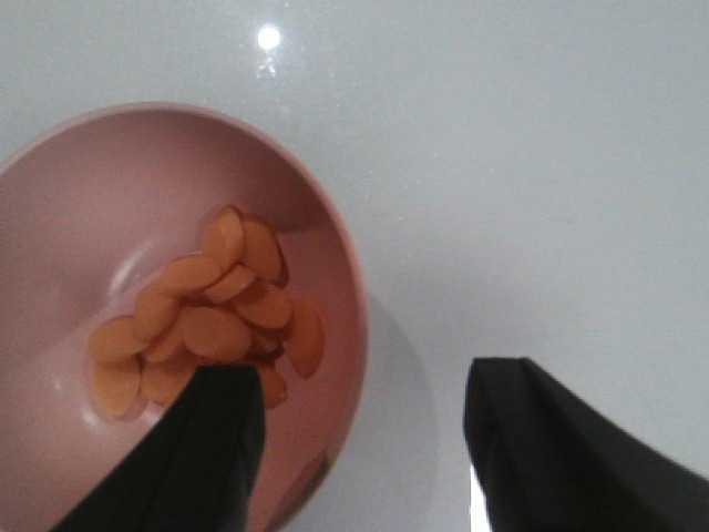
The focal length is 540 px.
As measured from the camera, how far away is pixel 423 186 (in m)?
0.219

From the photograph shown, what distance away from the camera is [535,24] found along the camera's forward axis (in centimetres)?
22.4

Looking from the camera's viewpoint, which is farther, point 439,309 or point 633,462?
point 439,309

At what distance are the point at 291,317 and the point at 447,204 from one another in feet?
0.249

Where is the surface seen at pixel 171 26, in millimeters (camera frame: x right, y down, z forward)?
(-79, -100, 242)

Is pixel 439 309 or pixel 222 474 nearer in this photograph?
pixel 222 474

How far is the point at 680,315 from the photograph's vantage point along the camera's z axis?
0.662 ft

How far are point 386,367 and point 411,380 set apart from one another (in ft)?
0.036

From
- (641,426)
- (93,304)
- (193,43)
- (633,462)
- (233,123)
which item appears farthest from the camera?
(193,43)

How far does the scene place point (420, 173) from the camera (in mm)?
220

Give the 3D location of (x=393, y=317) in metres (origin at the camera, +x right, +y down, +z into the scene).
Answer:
(0.017, 0.025, 0.213)

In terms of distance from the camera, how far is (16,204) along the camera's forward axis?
7.28 inches

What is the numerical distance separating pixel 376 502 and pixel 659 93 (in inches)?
7.50

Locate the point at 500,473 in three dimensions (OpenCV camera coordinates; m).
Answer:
(0.025, 0.037, 0.091)

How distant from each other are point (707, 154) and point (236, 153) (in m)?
0.176

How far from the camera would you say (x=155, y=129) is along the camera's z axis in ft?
0.583

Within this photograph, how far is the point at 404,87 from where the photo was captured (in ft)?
0.743

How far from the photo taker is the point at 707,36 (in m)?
0.216

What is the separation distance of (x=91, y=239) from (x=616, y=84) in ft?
0.699

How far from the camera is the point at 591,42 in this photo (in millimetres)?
221

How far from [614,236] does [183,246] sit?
0.168m

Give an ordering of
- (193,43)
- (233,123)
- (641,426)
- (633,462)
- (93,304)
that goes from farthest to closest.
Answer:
1. (193,43)
2. (93,304)
3. (641,426)
4. (233,123)
5. (633,462)
